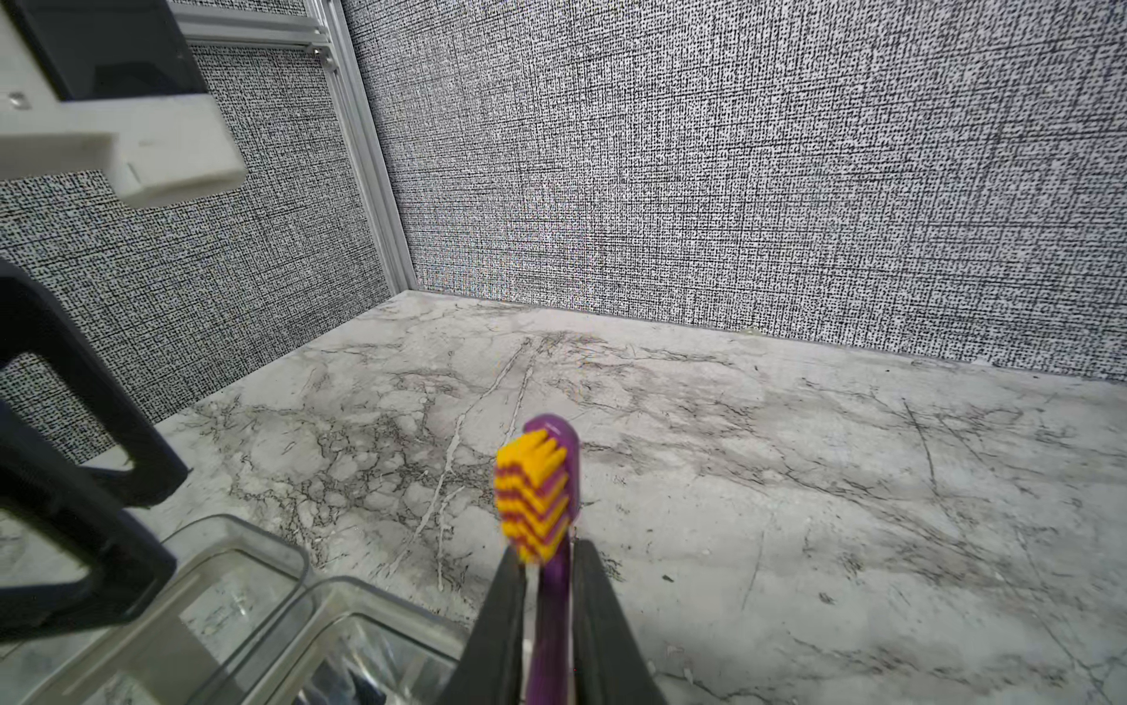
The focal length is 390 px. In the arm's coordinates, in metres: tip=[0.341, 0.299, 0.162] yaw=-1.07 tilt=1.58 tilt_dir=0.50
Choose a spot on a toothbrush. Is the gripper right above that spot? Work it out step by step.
Toothbrush: pixel (537, 461)
Spot straight below the gripper: (551, 567)
Error right in the picture ≈ 0.002 m
Error up in the picture ≈ -0.002 m
Picture right, in the arm's axes = (cos(yaw), sin(yaw)) = (cos(-1.07), sin(-1.07)) = (0.480, -0.877)
Picture up, in the arm's axes = (-sin(yaw), cos(yaw)) = (0.877, 0.480)
Move = error right × picture right + error up × picture up = 0.002 × (0.480, -0.877) + (-0.002) × (0.877, 0.480) = (-0.001, -0.003) m
New position = tip + move = (0.341, 0.299) + (-0.001, -0.003) = (0.340, 0.296) m
Length of the move = √((-0.001)² + (-0.003)²) = 0.003 m
Lined up (within 0.02 m)? 0.003 < 0.02, so yes
